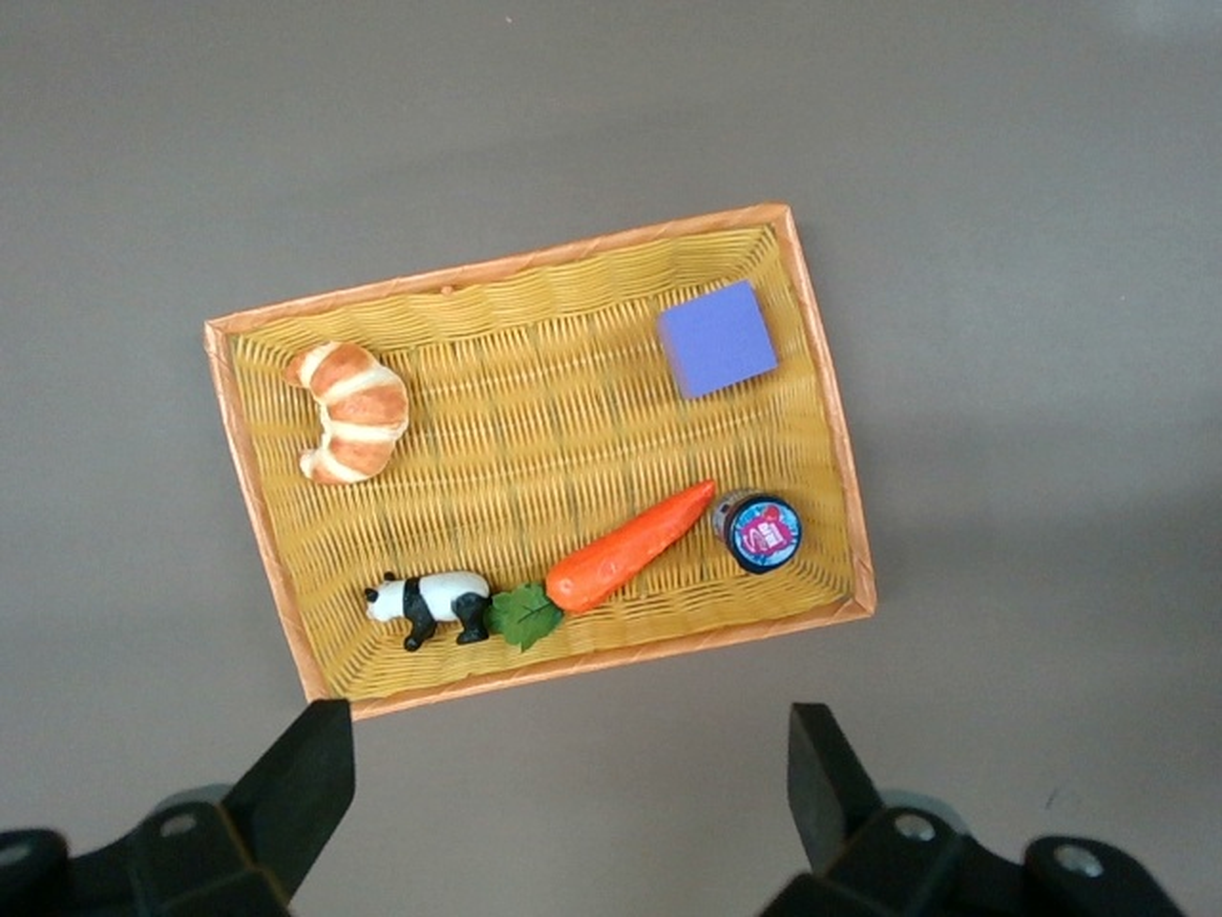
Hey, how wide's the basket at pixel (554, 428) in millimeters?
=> 277 millimeters.
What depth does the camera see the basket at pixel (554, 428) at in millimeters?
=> 546 millimeters.
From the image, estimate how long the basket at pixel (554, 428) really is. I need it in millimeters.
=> 393 millimeters.
